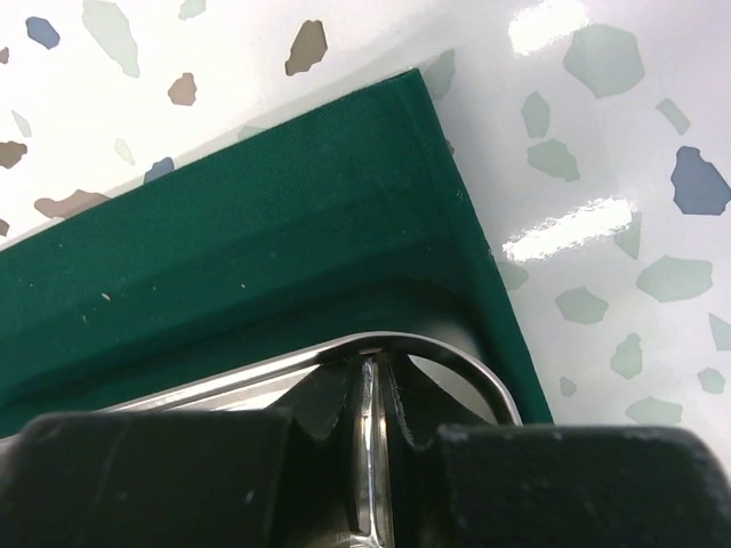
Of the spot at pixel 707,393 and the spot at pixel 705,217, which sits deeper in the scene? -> spot at pixel 707,393
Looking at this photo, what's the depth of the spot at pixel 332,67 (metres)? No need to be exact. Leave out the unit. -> 0.12
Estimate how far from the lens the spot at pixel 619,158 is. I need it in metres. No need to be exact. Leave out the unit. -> 0.12
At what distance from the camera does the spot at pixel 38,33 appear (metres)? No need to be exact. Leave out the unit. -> 0.13
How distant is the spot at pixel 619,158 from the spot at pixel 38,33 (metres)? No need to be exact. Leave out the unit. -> 0.17
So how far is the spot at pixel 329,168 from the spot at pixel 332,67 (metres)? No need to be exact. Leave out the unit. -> 0.03
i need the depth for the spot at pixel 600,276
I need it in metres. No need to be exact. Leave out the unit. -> 0.13
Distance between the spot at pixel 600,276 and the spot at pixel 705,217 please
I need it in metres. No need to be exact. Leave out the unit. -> 0.03
